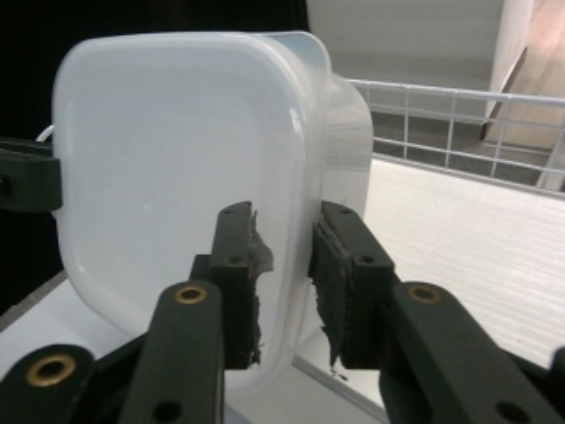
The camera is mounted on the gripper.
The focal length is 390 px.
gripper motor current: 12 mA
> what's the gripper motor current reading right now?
12 mA
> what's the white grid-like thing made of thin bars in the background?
a wire rack or basket
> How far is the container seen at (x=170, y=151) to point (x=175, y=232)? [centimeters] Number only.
3.2
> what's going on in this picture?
a dark two-fingered gripper is around the edge of a whitish plastic container, with a white ridged surface and a wire grid behind it.
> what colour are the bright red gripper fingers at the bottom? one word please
black
